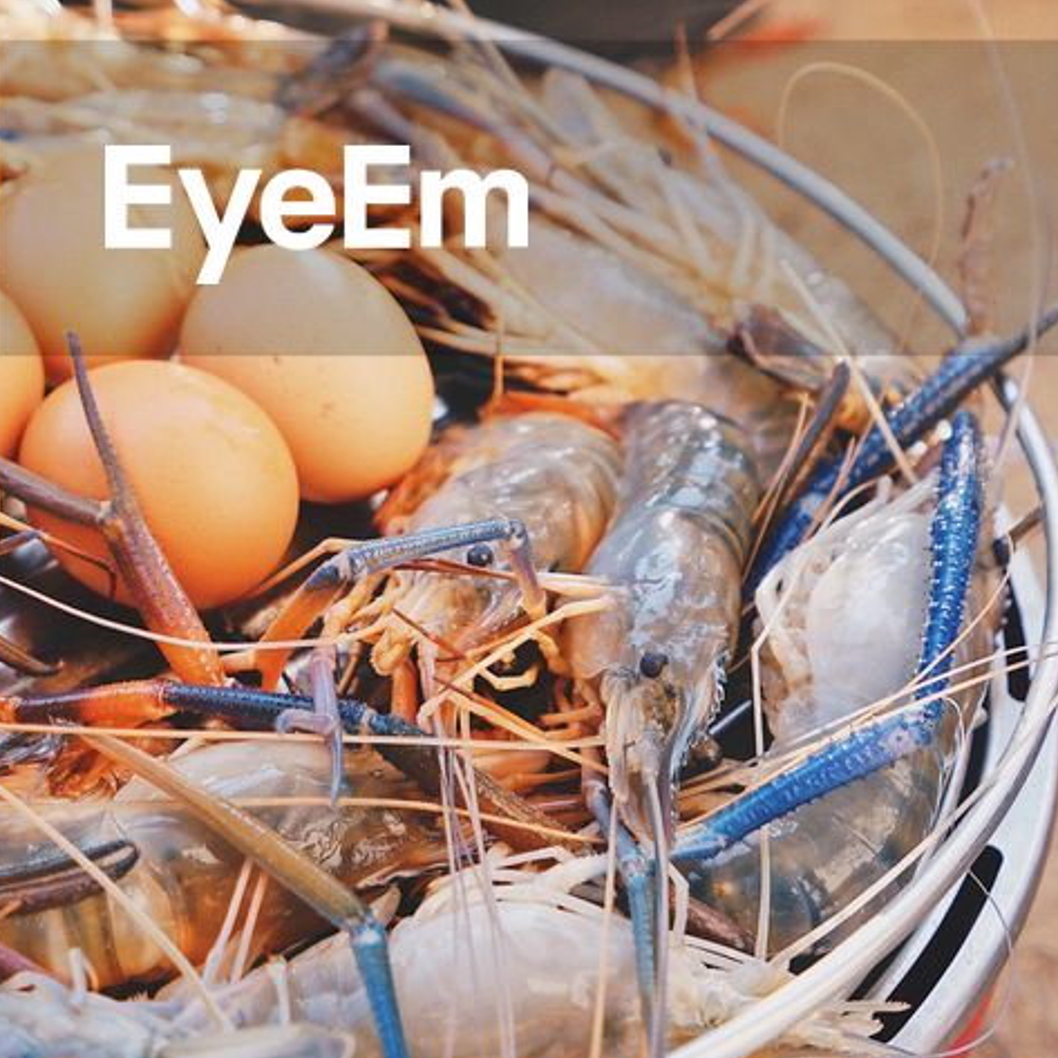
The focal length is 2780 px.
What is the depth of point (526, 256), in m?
0.646
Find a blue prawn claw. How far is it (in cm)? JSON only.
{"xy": [924, 690], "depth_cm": 52.5}
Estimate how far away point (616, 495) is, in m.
0.587
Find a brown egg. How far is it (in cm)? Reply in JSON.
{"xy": [175, 475], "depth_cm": 55.8}
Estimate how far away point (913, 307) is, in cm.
64.3
